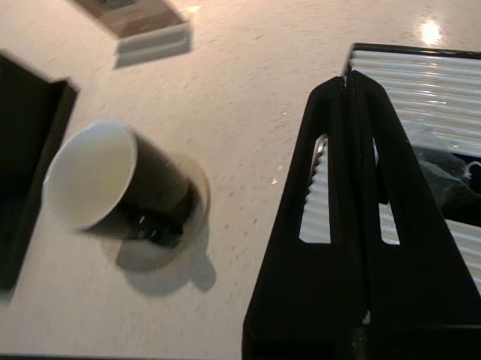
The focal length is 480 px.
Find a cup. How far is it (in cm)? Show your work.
Pixel: (117, 190)
Endpoints: (49, 167), (194, 195)
Size in pixels = sqrt((194 - 49)^2 + (195 - 167)^2) = 148 px
Physical size: about 12.0 cm
Depth = focal length * physical size / size in pixels = 480 * 12.0 / 148 = 38.9 cm
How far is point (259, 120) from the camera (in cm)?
45.2
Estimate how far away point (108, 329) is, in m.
0.42
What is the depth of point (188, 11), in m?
0.56
